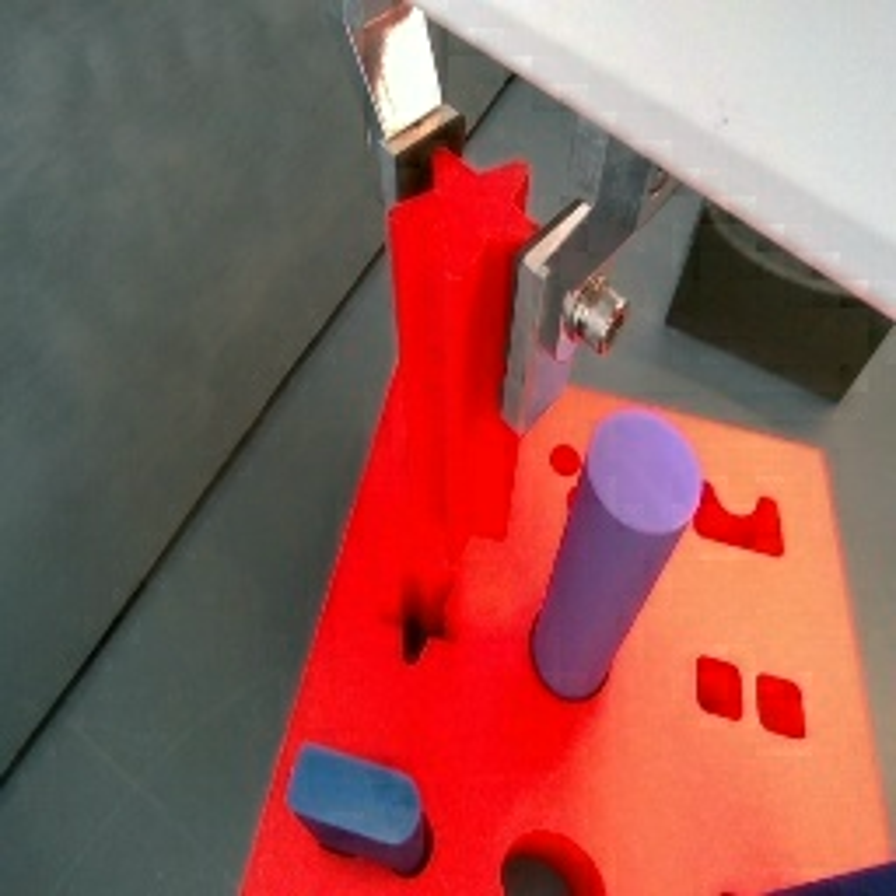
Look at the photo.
Q1. Along whichever side is longest, how long is the purple cylinder at pixel (x=610, y=554)?
A1. 99 mm.

Q2. Tell me how wide the purple cylinder at pixel (x=610, y=554) is.
A2. 30 mm.

Q3. From this vantage point, how far off is the purple cylinder at pixel (x=610, y=554)?
A3. 156 mm.

